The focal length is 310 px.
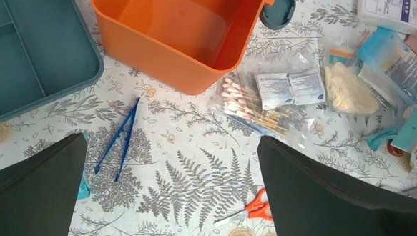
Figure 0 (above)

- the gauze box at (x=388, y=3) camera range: 493 mm
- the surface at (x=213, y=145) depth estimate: 407 mm
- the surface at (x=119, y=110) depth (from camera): 381 mm
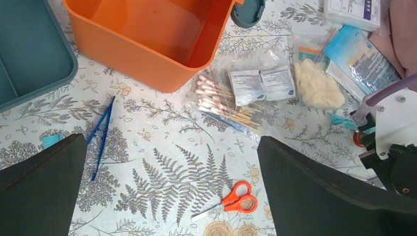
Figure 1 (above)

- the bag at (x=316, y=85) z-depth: 479 mm
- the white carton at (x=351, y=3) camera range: 515 mm
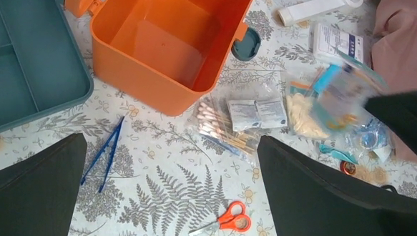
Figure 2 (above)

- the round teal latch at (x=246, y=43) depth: 403 mm
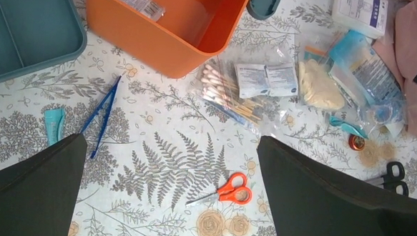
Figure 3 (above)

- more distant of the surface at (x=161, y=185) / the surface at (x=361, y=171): the surface at (x=361, y=171)
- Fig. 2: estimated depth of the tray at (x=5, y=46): 374 mm
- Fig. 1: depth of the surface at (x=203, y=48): 374 mm
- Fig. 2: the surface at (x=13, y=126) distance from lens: 353 mm
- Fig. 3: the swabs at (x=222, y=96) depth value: 424 mm
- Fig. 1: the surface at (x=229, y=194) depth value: 418 mm
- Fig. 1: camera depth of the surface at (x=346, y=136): 497 mm
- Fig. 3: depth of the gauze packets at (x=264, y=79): 450 mm
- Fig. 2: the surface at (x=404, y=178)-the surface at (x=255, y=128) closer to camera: the surface at (x=255, y=128)
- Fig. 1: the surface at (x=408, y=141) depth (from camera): 319 mm
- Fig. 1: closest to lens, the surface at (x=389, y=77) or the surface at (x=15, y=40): the surface at (x=15, y=40)
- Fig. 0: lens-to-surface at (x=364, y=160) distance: 464 mm
